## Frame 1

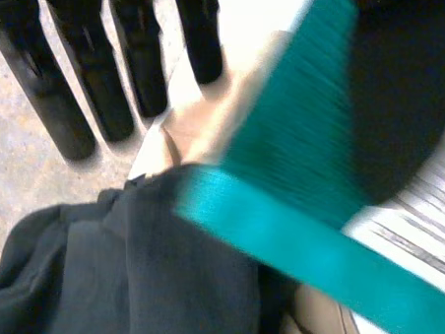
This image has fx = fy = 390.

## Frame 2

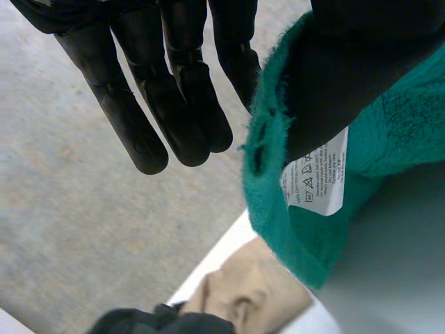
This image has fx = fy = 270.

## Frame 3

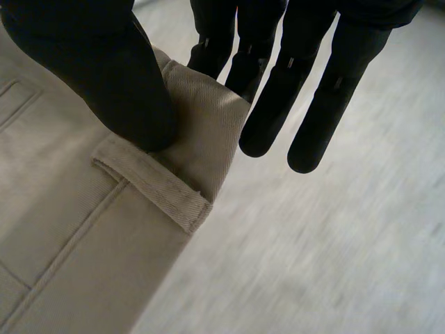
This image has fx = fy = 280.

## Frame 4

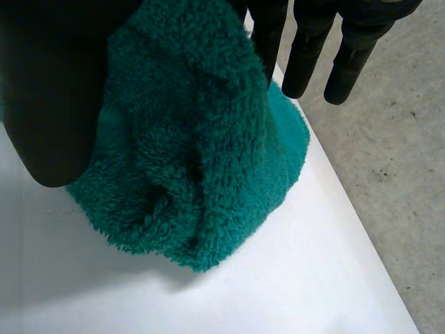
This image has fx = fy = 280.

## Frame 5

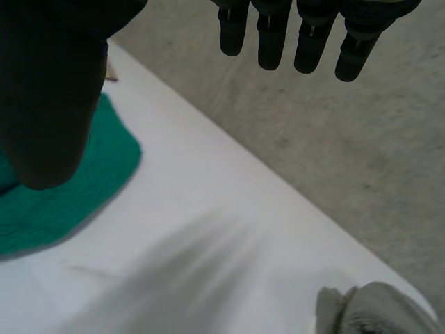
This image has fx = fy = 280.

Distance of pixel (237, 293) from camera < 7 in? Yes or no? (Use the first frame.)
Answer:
yes
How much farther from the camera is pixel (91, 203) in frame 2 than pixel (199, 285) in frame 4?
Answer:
19.3 in
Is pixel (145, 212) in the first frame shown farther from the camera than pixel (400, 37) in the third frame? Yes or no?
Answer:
no
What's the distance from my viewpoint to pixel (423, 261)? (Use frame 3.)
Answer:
~19.5 in
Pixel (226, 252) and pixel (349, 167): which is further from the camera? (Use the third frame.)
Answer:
pixel (349, 167)
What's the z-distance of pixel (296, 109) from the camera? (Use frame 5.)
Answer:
~24.7 in
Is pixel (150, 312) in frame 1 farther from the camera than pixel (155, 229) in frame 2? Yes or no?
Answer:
no
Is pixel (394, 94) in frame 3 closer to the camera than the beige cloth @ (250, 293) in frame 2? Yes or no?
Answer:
no
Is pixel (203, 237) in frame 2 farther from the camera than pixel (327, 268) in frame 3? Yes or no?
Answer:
yes
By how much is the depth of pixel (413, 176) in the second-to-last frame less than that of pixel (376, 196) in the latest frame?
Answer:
4.0 in
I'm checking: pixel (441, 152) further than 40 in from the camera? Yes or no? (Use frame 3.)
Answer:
no
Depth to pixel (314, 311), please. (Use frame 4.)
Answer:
~8.1 in
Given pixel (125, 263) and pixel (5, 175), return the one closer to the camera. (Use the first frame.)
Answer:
pixel (125, 263)
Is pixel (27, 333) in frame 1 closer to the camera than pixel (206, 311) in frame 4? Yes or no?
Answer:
no
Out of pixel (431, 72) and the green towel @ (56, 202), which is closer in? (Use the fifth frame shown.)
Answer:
the green towel @ (56, 202)
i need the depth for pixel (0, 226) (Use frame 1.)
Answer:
~21.1 in
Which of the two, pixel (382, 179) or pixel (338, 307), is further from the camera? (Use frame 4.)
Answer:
pixel (382, 179)
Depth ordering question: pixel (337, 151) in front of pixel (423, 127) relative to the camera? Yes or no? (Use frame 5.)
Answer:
no
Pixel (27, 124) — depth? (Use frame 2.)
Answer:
~23.7 in
